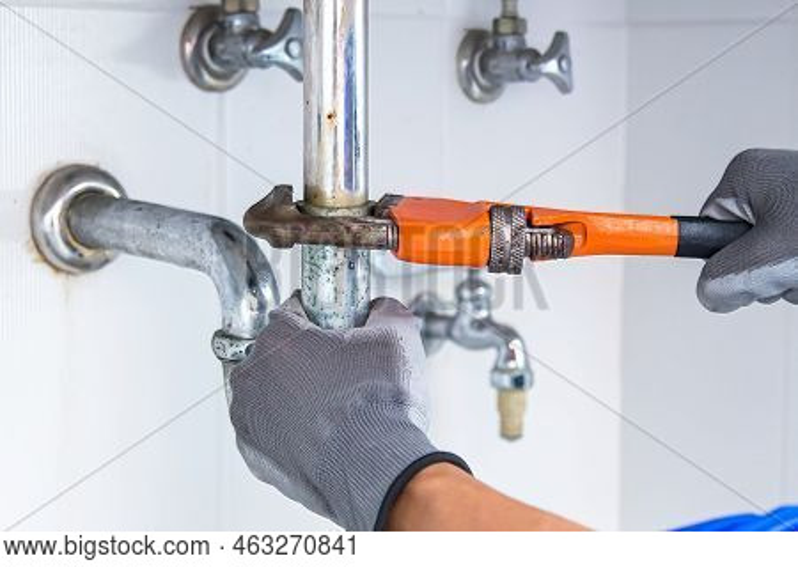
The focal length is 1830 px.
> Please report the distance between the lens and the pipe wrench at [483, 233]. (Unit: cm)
94.6
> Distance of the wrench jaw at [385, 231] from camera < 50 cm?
no
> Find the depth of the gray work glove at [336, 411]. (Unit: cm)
94.8
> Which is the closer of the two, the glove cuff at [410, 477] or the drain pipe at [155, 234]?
glove cuff
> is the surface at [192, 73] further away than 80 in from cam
no
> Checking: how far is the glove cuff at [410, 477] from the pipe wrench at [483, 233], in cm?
13.4
